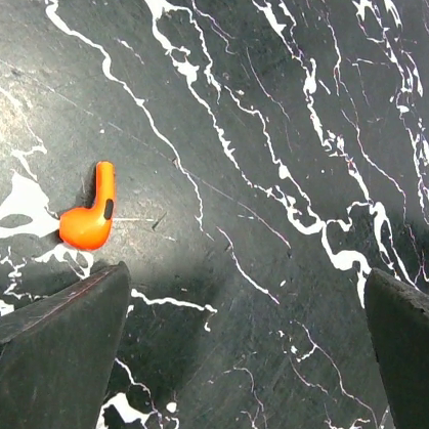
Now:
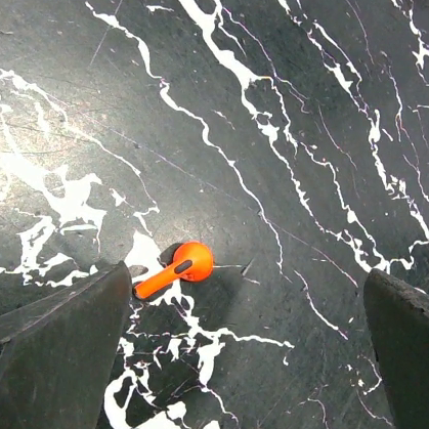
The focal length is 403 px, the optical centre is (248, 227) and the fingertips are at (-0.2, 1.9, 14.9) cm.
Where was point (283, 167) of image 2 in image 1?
[203, 112]
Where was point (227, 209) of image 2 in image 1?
[135, 154]
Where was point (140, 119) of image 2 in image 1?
[19, 39]
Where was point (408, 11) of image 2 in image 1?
out of view
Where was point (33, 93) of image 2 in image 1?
out of view
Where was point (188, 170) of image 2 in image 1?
[85, 106]
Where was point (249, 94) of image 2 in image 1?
[162, 25]
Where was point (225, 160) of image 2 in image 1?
[132, 98]
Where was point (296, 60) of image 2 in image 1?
out of view
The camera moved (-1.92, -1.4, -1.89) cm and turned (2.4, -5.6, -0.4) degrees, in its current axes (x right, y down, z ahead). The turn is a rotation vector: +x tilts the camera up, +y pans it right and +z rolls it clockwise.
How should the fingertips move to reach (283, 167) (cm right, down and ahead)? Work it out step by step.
Match in image 1: (203, 112)
Lens distortion: small
Without the rotation = (203, 112) rotated by (-2.4, 5.6, 0.4) degrees = (244, 131)
Parallax in x = 244 - 283 = -39 px
Pixels from centre = 244 - 248 = -4 px
Depth = (focal length × move right - pixels from centre × move ahead) / parallax = (403 × (-1.92) - (-4) × (-1.89)) / (-39) = (-773.76 - 7.56) / (-39) = -781.32 / (-39) = 20.0 cm
Right of the camera = (x - centre x) × depth / focal length = (283 - 248) × 20.0 / 403 = 1.7 cm
Down from the camera = (y - centre y) × depth / focal length = (167 - 227) × 20.0 / 403 = -3.0 cm
Offset = (right, down, depth) - fingertips = (1.7, -3.0, 20.0) - (-0.2, 1.9, 14.9) = (1.9, -4.9, 5.1) cm
Is that point where the fingertips would close? no
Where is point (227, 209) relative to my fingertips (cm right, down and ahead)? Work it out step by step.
Match in image 1: (135, 154)
Lens distortion: small
Without the rotation = (135, 154) rotated by (-2.4, 5.6, 0.4) degrees = (178, 172)
Parallax in x = 178 - 227 = -49 px
Pixels from centre = 178 - 248 = -70 px
Depth = (focal length × move right - pixels from centre × move ahead) / parallax = (403 × (-1.92) - (-70) × (-1.89)) / (-49) = (-773.76 - 132.3) / (-49) = -906.06 / (-49) = 18.5 cm
Right of the camera = (x - centre x) × depth / focal length = (227 - 248) × 18.5 / 403 = -1.0 cm
Down from the camera = (y - centre y) × depth / focal length = (209 - 227) × 18.5 / 403 = -0.8 cm
Offset = (right, down, depth) - fingertips = (-1.0, -0.8, 18.5) - (-0.2, 1.9, 14.9) = (-0.8, -2.7, 3.6) cm
Is that point where the fingertips would close? no
